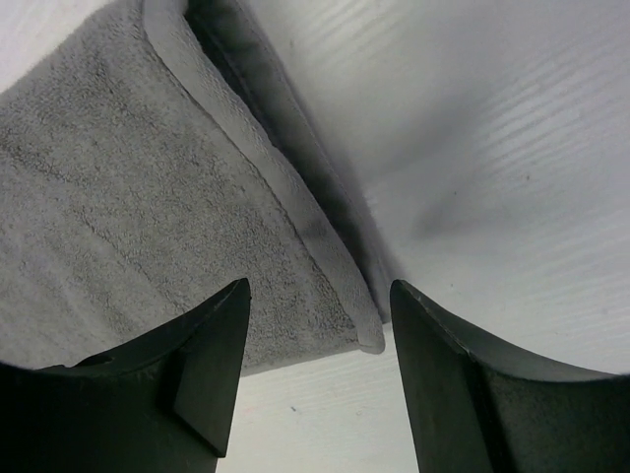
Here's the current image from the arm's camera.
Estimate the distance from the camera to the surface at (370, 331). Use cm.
19.8 cm

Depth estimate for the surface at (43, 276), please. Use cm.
24.1 cm

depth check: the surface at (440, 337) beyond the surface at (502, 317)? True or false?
false

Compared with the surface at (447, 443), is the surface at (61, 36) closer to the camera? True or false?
false

